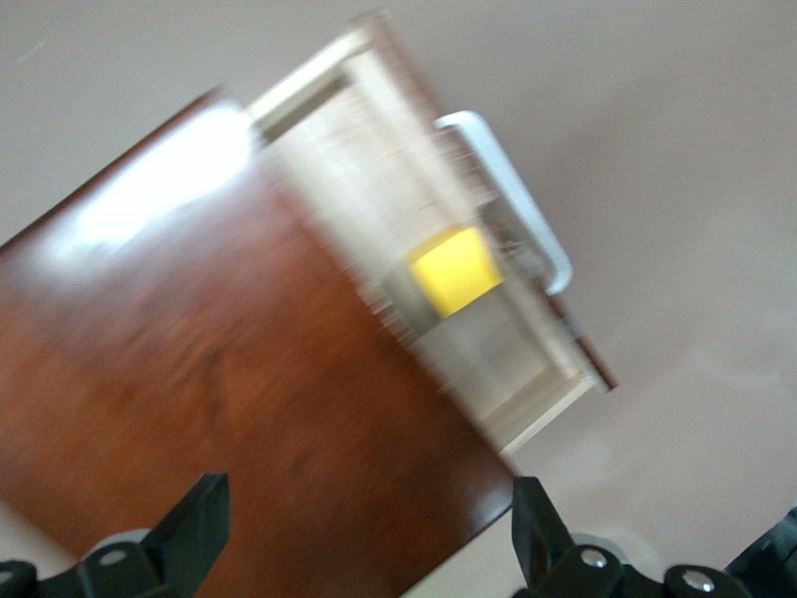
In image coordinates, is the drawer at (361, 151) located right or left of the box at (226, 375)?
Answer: right
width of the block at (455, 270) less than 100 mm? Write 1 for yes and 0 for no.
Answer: 1
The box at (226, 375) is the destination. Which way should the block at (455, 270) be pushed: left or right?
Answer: left
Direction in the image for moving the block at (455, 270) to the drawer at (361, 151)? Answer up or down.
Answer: up
